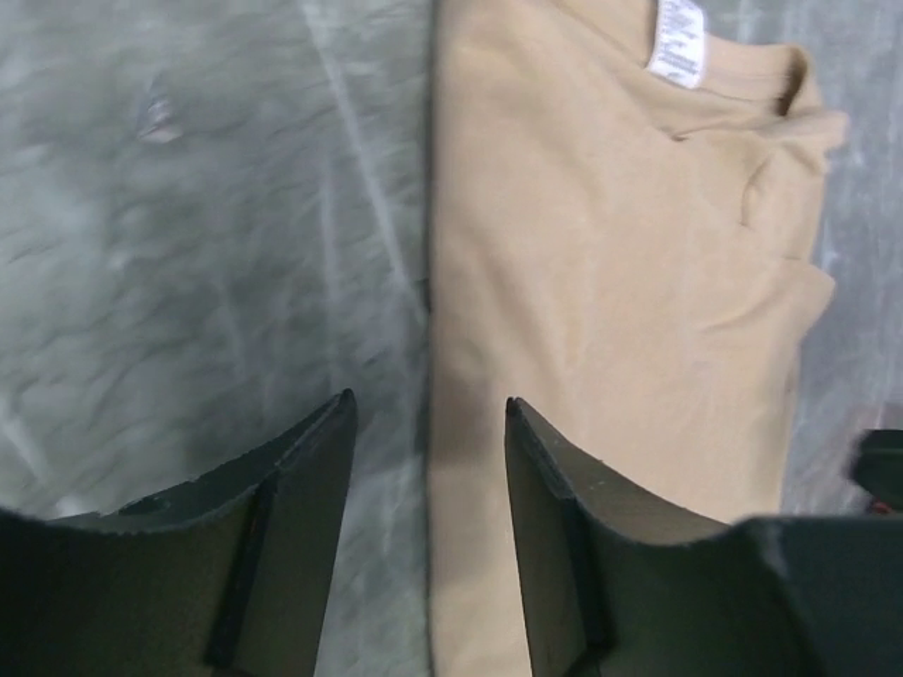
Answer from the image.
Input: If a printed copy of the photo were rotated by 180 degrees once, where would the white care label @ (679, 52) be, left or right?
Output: Left
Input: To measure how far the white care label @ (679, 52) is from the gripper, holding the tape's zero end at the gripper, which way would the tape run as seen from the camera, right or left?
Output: Right
